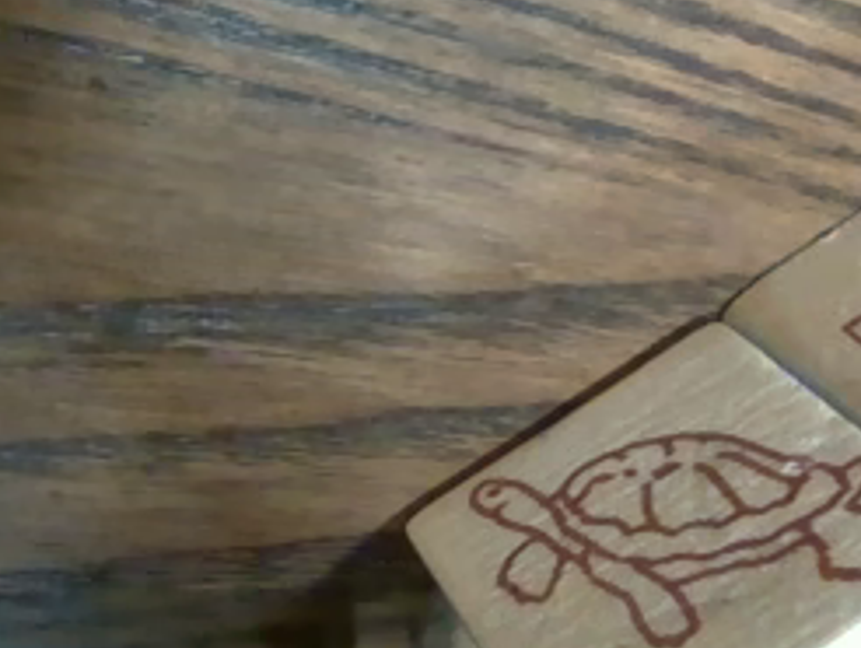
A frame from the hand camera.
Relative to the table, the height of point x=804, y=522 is 19 mm.
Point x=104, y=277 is 0 mm above the table.
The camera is 64 mm above the table.
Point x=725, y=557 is 18 mm above the table.
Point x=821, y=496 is 18 mm above the table.
